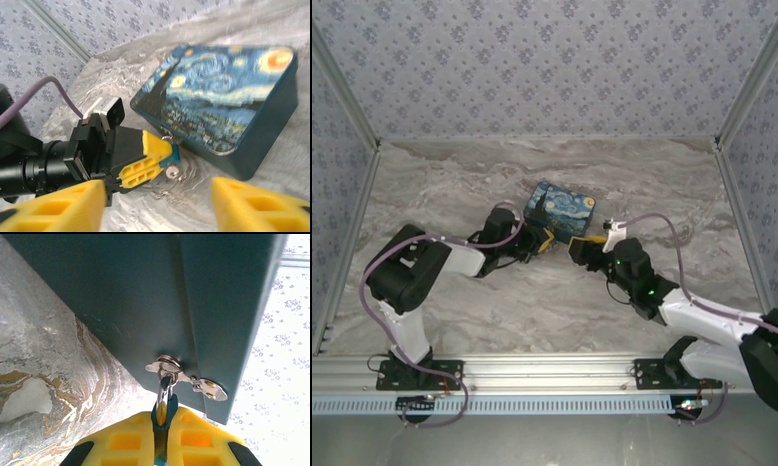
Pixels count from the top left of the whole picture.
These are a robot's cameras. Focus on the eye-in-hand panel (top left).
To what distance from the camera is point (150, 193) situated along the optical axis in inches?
10.24

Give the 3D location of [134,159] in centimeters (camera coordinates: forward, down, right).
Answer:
(19.1, 4.4, -2.2)

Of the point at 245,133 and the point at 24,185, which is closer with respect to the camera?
the point at 245,133

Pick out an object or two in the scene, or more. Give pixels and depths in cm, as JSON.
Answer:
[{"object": "box", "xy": [218, 96], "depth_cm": 19.5}]

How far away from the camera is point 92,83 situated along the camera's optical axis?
23.99 inches

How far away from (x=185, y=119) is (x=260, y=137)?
7.3 cm

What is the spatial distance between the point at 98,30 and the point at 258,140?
2.254ft

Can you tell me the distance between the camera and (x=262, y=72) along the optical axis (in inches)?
7.20

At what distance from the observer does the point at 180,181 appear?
9.71 inches

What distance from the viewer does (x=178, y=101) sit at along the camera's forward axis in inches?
8.84

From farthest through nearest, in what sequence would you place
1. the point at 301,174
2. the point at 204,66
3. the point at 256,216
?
the point at 204,66
the point at 301,174
the point at 256,216

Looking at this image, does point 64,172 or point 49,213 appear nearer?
point 49,213

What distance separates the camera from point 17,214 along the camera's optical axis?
0.062 meters

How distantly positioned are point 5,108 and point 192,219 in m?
0.222

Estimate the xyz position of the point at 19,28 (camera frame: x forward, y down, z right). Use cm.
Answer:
(64.5, -30.2, -46.8)

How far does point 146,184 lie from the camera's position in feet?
0.896

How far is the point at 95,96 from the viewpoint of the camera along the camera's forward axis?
53.9 cm

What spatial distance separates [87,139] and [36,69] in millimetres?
647
